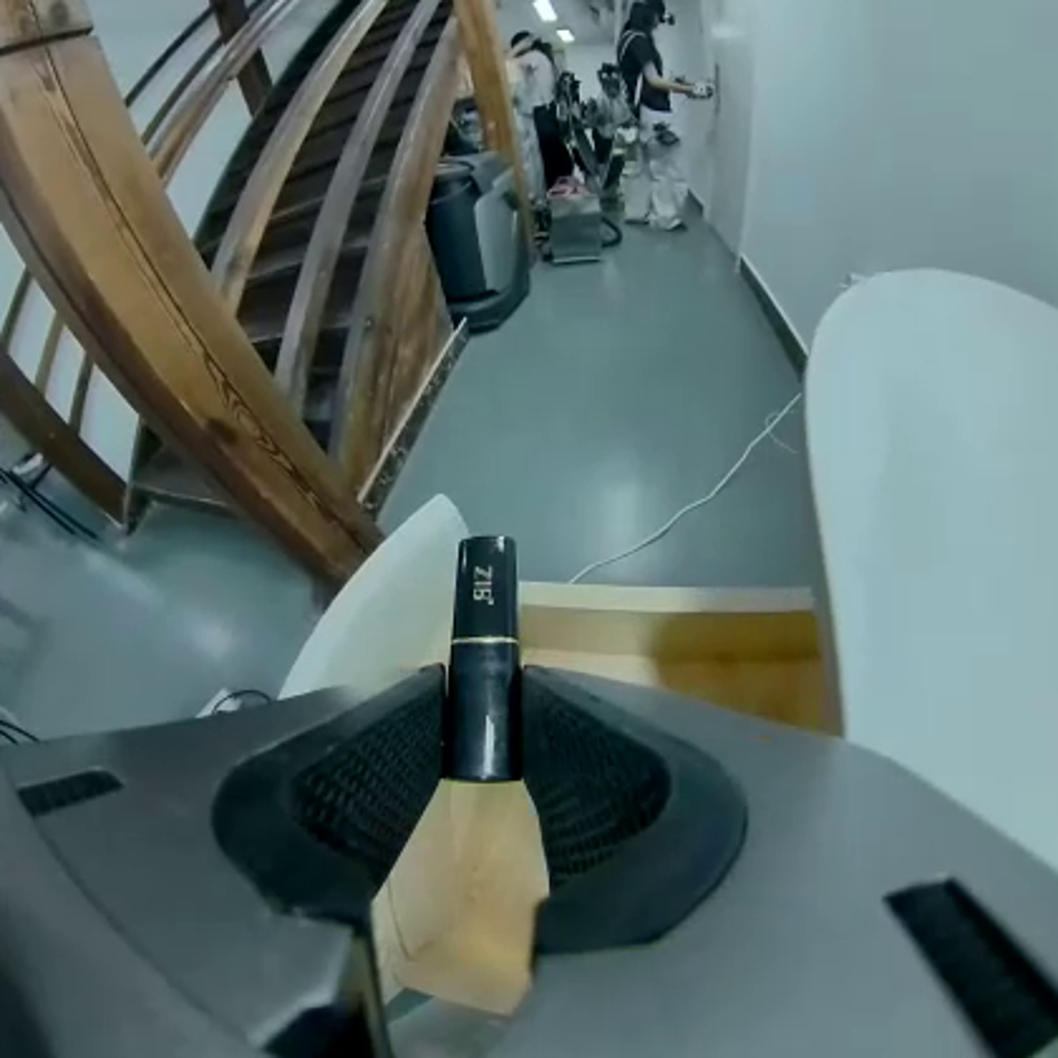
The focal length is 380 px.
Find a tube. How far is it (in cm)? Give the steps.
Pixel: (482, 651)
Edge pixels: (449, 659), (520, 659)
Size in pixels = 520 - 449 = 71 px
True size ≈ 2.1 cm
Depth = focal length * true size / size in pixels = 380 * 2.1 / 71 = 11.2 cm
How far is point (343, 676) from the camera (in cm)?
15.0
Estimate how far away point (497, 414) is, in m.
1.295
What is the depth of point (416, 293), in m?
1.204
